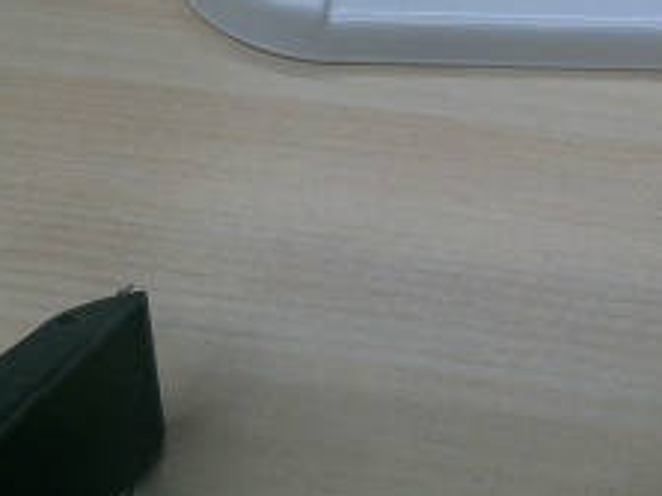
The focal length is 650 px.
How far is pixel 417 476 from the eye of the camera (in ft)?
0.30

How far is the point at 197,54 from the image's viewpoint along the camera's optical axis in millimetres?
139

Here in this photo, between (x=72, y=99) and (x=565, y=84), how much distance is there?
3.88 inches

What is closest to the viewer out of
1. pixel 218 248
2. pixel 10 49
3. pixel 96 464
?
pixel 96 464

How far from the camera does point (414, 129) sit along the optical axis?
4.88 inches

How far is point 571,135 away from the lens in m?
0.12

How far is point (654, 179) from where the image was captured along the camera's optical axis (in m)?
0.11

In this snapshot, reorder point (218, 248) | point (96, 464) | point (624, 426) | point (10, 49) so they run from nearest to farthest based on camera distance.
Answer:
point (96, 464) → point (624, 426) → point (218, 248) → point (10, 49)

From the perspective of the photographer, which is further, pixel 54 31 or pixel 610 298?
pixel 54 31

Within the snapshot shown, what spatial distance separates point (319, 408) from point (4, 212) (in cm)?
6.9

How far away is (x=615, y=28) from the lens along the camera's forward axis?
0.12 metres

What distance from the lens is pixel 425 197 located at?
0.12m

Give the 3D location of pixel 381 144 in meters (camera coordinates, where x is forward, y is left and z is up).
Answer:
(0.123, -0.010, 0.020)

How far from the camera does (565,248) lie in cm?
10.8

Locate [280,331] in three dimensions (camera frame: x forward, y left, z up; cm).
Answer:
(10.6, 0.8, -1.4)

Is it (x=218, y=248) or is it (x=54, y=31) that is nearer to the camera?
(x=218, y=248)

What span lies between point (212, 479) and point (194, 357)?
2.0cm

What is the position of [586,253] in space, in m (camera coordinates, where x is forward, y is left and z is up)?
(0.107, -0.044, -0.001)

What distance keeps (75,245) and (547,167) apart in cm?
8.6

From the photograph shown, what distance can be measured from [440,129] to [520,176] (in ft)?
0.06

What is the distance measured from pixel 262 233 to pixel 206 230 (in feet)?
0.03

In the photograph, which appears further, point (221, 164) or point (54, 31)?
point (54, 31)

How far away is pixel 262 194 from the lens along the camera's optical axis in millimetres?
120
